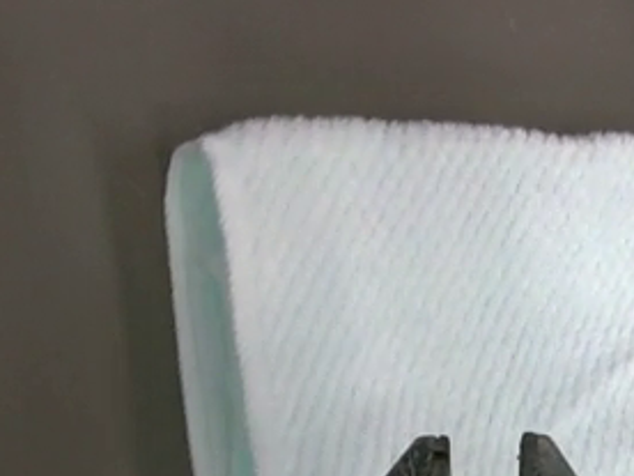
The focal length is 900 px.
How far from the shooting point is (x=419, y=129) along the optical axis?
0.23 metres

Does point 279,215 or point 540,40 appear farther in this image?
point 540,40

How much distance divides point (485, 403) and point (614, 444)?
0.146 ft

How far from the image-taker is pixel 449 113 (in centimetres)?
26.3

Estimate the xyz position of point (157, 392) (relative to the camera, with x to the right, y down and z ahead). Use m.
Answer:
(-0.037, 0.037, 0.221)

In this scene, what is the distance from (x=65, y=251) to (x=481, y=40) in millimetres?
133

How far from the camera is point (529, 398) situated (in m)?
0.24

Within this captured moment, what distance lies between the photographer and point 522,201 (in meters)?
0.24

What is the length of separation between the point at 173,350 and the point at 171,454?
2.5cm

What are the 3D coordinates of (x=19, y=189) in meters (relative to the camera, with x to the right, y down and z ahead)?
(-0.066, -0.010, 0.218)

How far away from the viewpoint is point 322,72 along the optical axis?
250 mm

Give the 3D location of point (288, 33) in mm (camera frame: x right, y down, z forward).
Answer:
(-6, -53, 249)

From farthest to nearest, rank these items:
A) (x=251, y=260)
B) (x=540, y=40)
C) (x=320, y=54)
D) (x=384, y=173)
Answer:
(x=540, y=40) → (x=320, y=54) → (x=384, y=173) → (x=251, y=260)

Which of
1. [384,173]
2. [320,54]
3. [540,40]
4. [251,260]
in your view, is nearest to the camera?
[251,260]

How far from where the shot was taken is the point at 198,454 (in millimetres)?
220

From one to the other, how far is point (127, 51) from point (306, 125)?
0.165 ft

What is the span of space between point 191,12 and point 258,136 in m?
0.05

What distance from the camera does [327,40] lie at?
252 mm

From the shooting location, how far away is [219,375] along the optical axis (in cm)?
21.0

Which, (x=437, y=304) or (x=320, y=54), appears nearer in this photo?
(x=437, y=304)

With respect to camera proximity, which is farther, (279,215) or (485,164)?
(485,164)

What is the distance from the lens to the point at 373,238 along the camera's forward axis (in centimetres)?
22.1
